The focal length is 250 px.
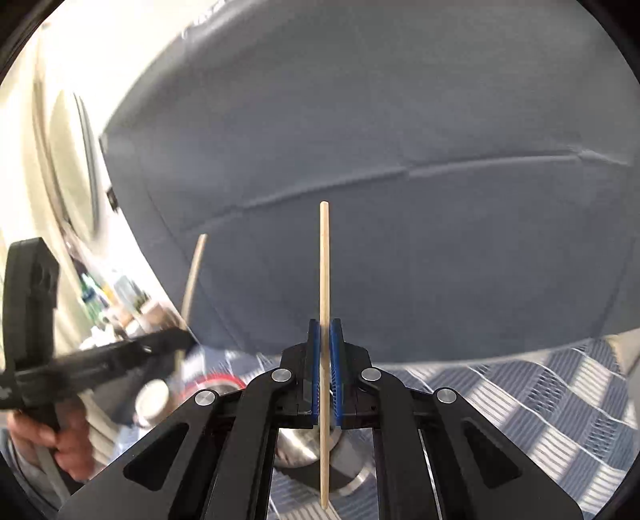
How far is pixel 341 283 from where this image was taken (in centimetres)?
32.0

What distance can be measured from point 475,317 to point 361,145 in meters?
0.257

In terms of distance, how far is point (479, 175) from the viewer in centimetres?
19.1

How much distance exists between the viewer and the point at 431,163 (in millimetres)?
205

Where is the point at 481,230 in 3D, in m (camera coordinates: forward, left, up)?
(0.218, -0.172, 0.038)

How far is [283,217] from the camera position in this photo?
0.962 ft

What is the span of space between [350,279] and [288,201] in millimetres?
124

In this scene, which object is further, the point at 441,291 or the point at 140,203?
the point at 140,203

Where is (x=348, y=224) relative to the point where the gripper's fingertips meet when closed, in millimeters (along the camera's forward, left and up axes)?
(141, -31, 83)

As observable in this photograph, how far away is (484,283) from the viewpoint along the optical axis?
0.814ft

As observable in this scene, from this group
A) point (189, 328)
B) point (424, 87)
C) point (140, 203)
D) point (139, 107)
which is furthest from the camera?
point (189, 328)

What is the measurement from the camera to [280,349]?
0.464 meters

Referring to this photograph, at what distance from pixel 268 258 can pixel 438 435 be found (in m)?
0.309

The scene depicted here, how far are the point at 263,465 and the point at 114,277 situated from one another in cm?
77.3

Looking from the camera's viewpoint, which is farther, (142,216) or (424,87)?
(142,216)

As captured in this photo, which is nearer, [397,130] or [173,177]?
[397,130]

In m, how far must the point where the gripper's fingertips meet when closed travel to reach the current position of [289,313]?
0.267

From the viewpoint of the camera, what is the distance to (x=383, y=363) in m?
0.387

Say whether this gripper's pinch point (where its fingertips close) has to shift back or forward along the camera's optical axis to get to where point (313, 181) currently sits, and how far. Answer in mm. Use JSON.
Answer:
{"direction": "forward", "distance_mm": 127}

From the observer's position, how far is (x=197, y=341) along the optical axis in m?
0.603

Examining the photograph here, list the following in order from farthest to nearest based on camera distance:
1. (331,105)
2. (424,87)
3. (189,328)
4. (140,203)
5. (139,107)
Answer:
(189,328)
(140,203)
(139,107)
(331,105)
(424,87)

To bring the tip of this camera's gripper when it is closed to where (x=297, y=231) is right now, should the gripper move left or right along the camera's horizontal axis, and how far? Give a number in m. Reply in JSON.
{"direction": "left", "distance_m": 0.027}

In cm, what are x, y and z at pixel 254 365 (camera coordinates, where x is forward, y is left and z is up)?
(48.4, 13.9, -21.3)

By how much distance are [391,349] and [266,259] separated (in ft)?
0.771

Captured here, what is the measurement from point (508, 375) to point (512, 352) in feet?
0.126

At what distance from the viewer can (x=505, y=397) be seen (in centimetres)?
24.7

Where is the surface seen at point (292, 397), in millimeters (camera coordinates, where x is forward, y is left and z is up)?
(73, 9, -43)
